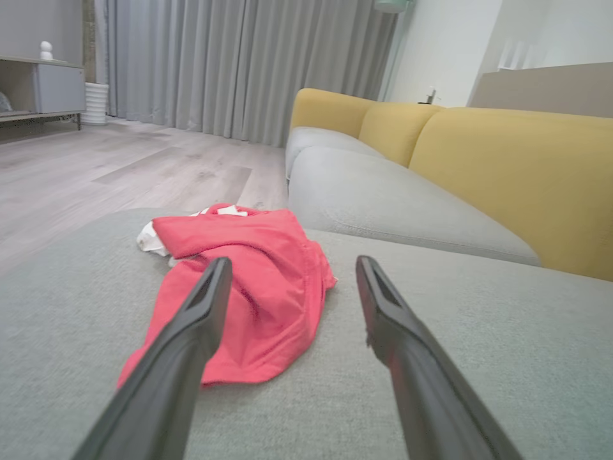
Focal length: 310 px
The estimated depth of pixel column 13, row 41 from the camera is 2.1 metres.
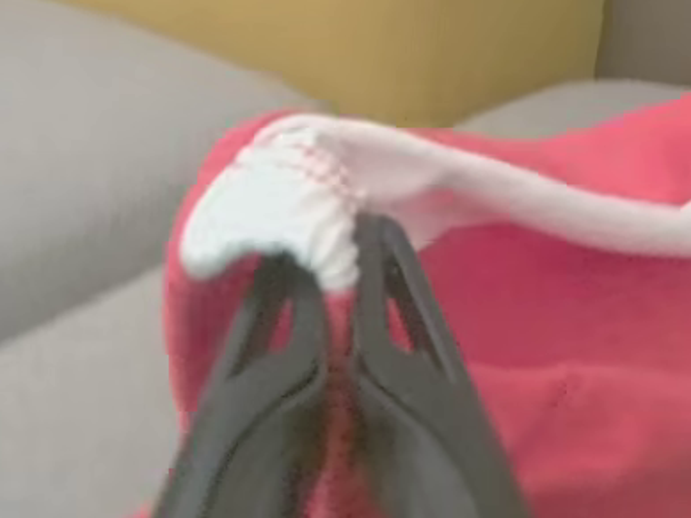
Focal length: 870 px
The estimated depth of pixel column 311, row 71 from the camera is 0.8 metres.
